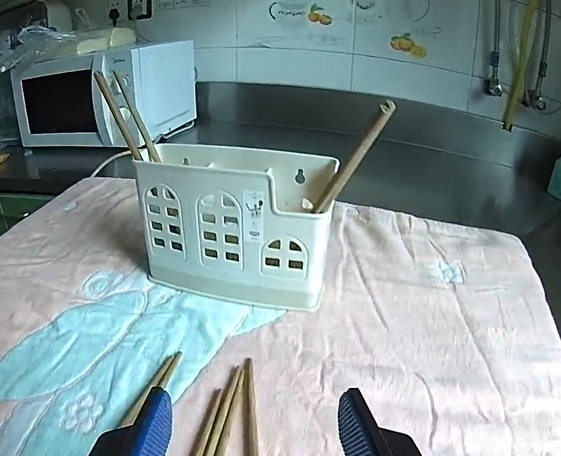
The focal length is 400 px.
**Question:** Measure the straight-line distance from the surface at (x=376, y=237) to the cream utensil holder near (x=234, y=226). Answer in centimetres. Format: JSON
**Answer:** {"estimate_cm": 24.6}

**Question:** Quick sanity check: the cream utensil holder near (x=234, y=226) more than 60 cm out from the camera? Format: JSON
**Answer:** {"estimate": false}

**Question:** Along the viewing direction, how far away is the surface at (x=227, y=123) in centimetres? Format: JSON
**Answer:** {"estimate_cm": 116.9}

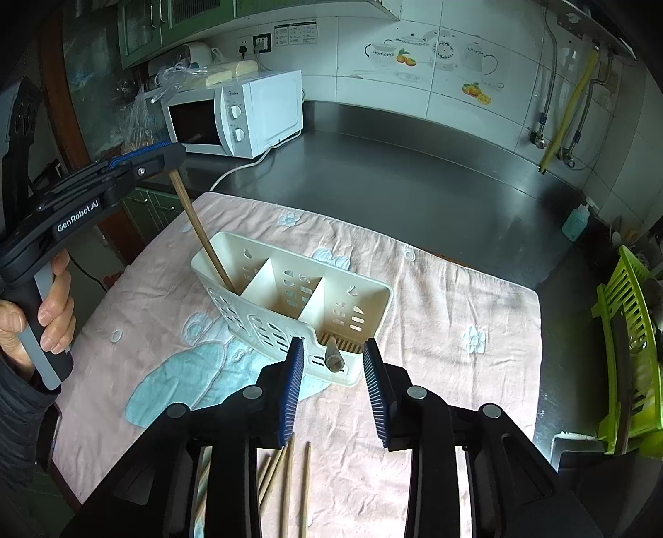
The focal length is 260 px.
**Question:** Measure the straight-line distance from the pale pink towel near (x=435, y=331) to the cream perforated plastic utensil caddy near (x=290, y=306). Answer in centimetres. Format: JSON
**Answer:** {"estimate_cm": 21.2}

**Question:** Quick sanity check: the surface at (x=388, y=206) more than 110 cm out from the camera? Format: JSON
**Answer:** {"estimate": false}

**Question:** Along the viewing direction, how far away is the cream perforated plastic utensil caddy near (x=290, y=306) in centimetres? Format: JSON
**Answer:** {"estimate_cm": 30.4}

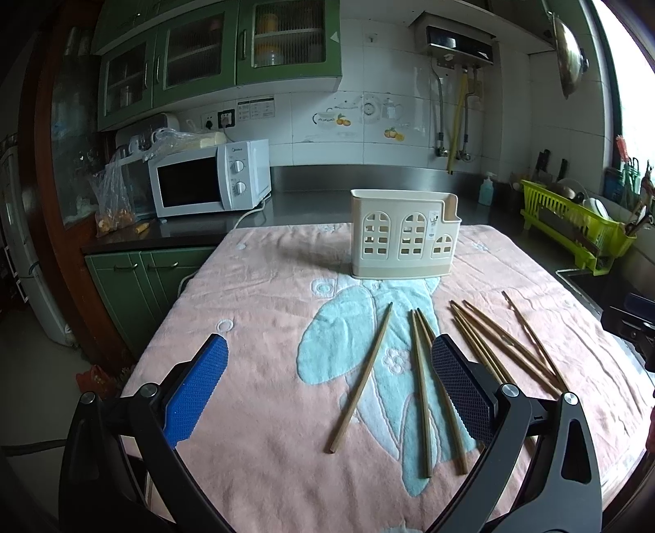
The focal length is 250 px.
**Question:** Measure the straight-line distance from the white microwave near (x=208, y=182) to the surface at (x=297, y=272). Answer in centimetres. Format: JSON
**Answer:** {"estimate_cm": 58.7}

**Question:** Quick sanity check: the surface at (x=389, y=427) more than 30 cm out from the camera? Format: JSON
**Answer:** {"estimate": false}

**Question:** Along the viewing direction, how far away is the white microwave near (x=208, y=182) in centimetres? Format: JSON
**Answer:** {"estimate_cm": 79.1}

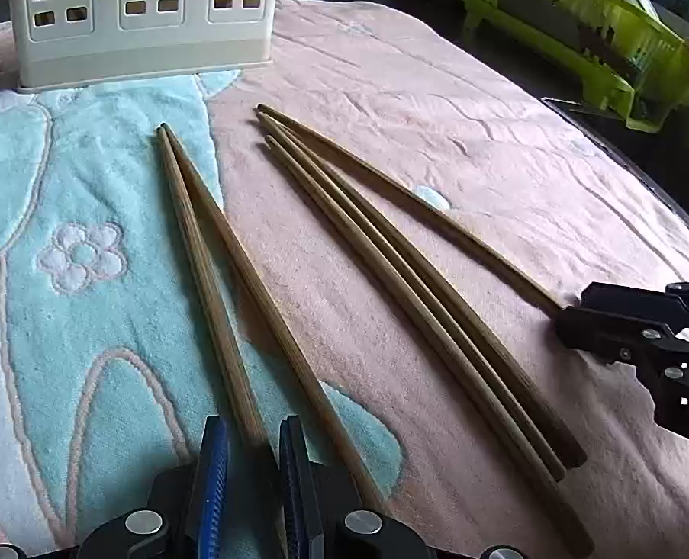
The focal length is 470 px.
**Question:** Measure the straight-line distance from the pink towel near (x=442, y=123) to the green dish rack near (x=587, y=24). Answer in centimetres. Format: JSON
**Answer:** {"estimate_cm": 49.8}

**Question:** Quick sanity check: the surface at (x=176, y=371) more than 30 cm out from the camera? Format: JSON
**Answer:** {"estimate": false}

**Question:** Along the viewing direction, how far away is the pink towel near (x=442, y=123) in centimetres? Format: JSON
**Answer:** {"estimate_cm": 31.9}

